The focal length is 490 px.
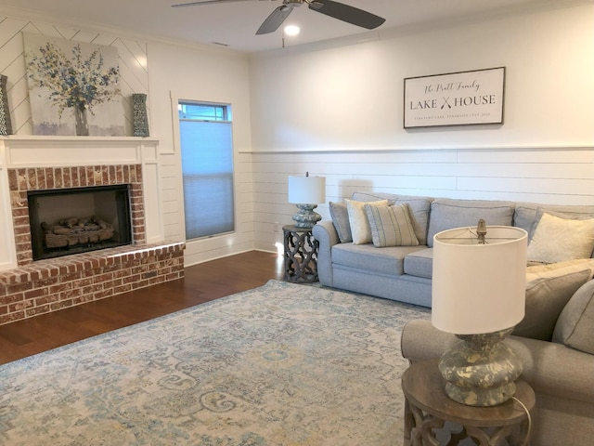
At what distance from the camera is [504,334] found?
61.9 inches

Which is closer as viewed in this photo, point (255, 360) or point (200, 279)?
point (255, 360)

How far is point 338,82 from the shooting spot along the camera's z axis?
18.7 feet

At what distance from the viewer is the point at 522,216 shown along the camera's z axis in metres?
4.16

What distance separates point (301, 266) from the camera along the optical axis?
16.6ft

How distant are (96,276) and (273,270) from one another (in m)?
1.89

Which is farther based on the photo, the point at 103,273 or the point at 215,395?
the point at 103,273

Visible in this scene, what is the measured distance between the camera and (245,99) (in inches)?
257

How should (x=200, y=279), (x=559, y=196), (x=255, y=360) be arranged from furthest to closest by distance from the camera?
(x=200, y=279), (x=559, y=196), (x=255, y=360)

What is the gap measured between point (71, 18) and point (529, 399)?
4805 mm

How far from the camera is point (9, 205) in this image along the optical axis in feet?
13.7

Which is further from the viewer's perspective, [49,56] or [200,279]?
[200,279]

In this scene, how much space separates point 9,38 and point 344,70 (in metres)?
3.34

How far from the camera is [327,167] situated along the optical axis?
5.95m

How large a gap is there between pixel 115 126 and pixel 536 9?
13.5 ft

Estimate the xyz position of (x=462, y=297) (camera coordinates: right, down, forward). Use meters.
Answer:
(0.50, 0.22, 1.47)

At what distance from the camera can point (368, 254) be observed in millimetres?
4445

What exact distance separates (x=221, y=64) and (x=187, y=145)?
1145mm

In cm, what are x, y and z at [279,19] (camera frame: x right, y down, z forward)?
(-12, -139, 336)

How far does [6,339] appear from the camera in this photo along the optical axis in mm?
3650

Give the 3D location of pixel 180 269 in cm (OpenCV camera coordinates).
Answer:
(-126, 51, 532)

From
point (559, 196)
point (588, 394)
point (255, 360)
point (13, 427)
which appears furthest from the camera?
point (559, 196)

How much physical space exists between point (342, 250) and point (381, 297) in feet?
1.89
